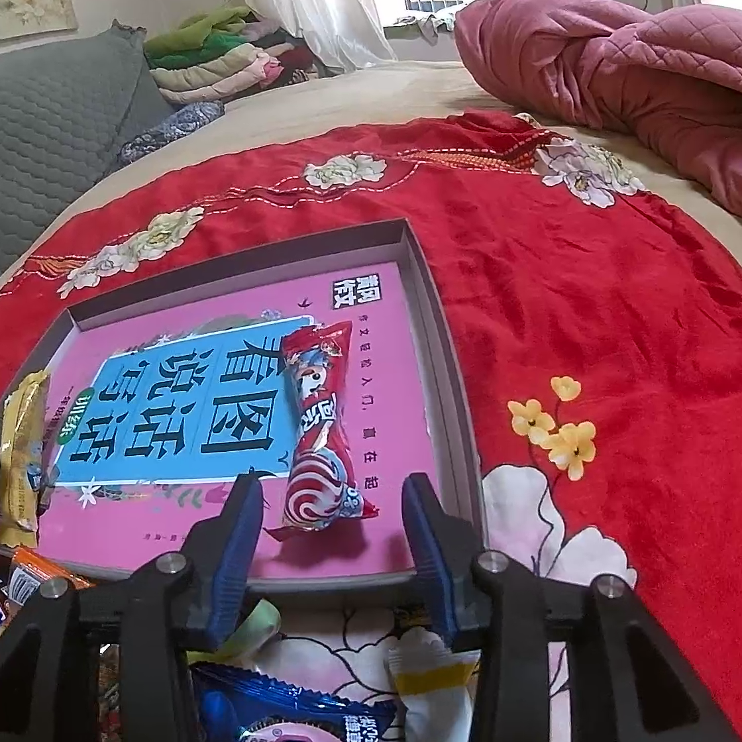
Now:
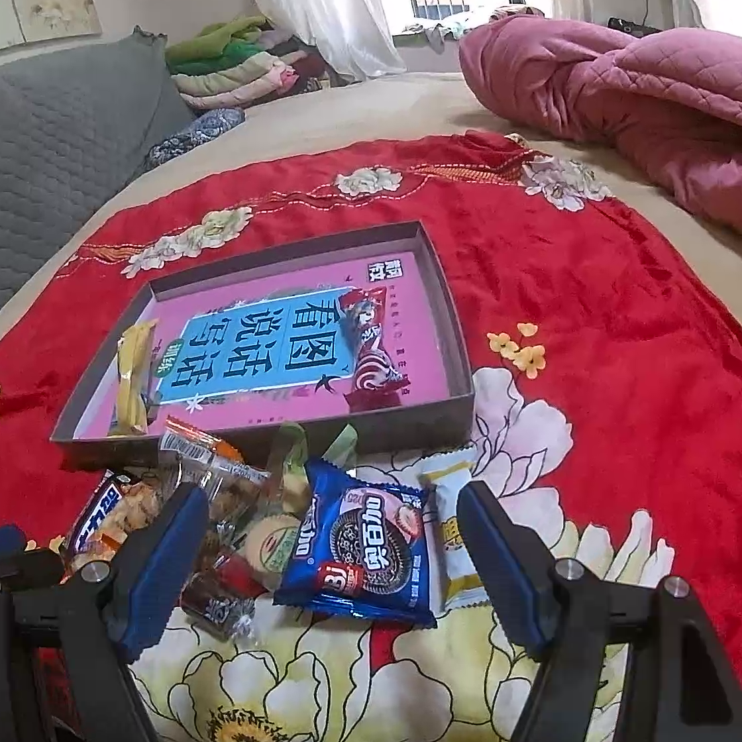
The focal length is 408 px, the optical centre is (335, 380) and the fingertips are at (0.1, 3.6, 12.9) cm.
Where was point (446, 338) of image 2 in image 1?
[444, 415]
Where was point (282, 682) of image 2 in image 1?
out of view
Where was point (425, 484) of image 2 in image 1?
[392, 687]
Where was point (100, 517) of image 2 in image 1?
out of view
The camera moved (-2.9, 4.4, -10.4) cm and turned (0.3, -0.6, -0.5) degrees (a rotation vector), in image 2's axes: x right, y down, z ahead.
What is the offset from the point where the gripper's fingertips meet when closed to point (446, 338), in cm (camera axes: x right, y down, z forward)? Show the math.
In image 1: (444, 415)
Lens distortion: small
Corrected for the turn = (444, 415) rotated by (-0.3, 0.6, 0.5) degrees = (448, 418)
Shift in y = 418 - 338 = 80 px
Pixels from centre = 418 - 380 = 38 px
Depth = (focal length * move down - pixels from centre * move ahead) / shift = (408 * 4.4 - 38 * (-10.4)) / 80 = (1795.2 - (-395.2)) / 80 = 2190.4 / 80 = 27.4 cm
Right of the camera: about 7.8 cm
Down from the camera: about -2.9 cm
From the fingertips = (right, down, depth) - fingertips = (7.8, -2.9, 27.4) - (0.1, 3.6, 12.9) = (7.7, -6.5, 14.5) cm
Between the fingers? no
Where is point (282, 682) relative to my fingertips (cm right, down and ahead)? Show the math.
In image 1: out of view, so can't triangulate
Depth by eye: about 14.6 cm
Right of the camera: about -2.4 cm
Down from the camera: about 13.7 cm
From the fingertips = (right, down, depth) - fingertips = (-2.4, 13.7, 14.6) - (0.1, 3.6, 12.9) = (-2.5, 10.1, 1.7) cm
Between the fingers? no
